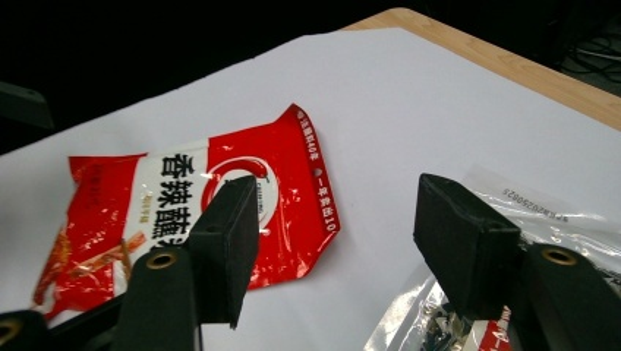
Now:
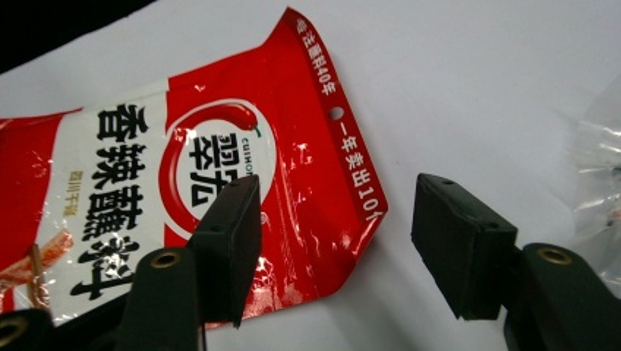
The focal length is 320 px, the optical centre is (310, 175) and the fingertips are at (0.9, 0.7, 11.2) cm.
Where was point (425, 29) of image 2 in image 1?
[380, 122]
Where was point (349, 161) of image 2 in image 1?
[321, 202]
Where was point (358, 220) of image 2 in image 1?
[322, 235]
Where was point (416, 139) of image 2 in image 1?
[365, 192]
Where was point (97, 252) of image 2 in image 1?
[161, 246]
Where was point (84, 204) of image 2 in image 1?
[152, 216]
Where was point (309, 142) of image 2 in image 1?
[299, 188]
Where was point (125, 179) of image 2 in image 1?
[179, 202]
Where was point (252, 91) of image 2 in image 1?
[265, 152]
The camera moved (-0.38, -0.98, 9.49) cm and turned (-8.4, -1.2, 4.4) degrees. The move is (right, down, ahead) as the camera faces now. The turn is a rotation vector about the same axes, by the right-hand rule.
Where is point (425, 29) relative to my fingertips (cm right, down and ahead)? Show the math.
In image 1: (380, 122)
Lens distortion: small
Without the rotation = (380, 122) rotated by (8.4, 1.2, -4.4) degrees = (384, 66)
Shift in x = 384 - 425 = -41 px
Pixels from centre = 384 - 310 = 74 px
Depth = (focal length * move right - pixels from centre * move ahead) / shift = (320 * (-0.38) - 74 * 9.49) / (-41) = (-121.6 - 702.26) / (-41) = -823.86 / (-41) = 20.1 cm
Right of the camera ~ 7.3 cm
Down from the camera ~ -9.3 cm
Offset = (right, down, depth) - fingertips = (7.3, -9.3, 20.1) - (0.9, 0.7, 11.2) = (6.4, -10.0, 8.9) cm
Between the fingers? no
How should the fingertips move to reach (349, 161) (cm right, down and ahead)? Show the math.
In image 1: (321, 202)
Lens distortion: small
Without the rotation = (321, 202) rotated by (8.4, 1.2, -4.4) degrees = (328, 154)
Shift in x = 328 - 349 = -21 px
Pixels from centre = 328 - 310 = 18 px
Depth = (focal length * move right - pixels from centre * move ahead) / shift = (320 * (-0.38) - 18 * 9.49) / (-21) = (-121.6 - 170.82) / (-21) = -292.42 / (-21) = 13.9 cm
Right of the camera = (x - centre x) * depth / focal length = (349 - 310) * 13.9 / 320 = 1.7 cm
Down from the camera = (y - centre y) * depth / focal length = (161 - 175) * 13.9 / 320 = -0.6 cm
Offset = (right, down, depth) - fingertips = (1.7, -0.6, 13.9) - (0.9, 0.7, 11.2) = (0.8, -1.3, 2.7) cm
Between the fingers? no
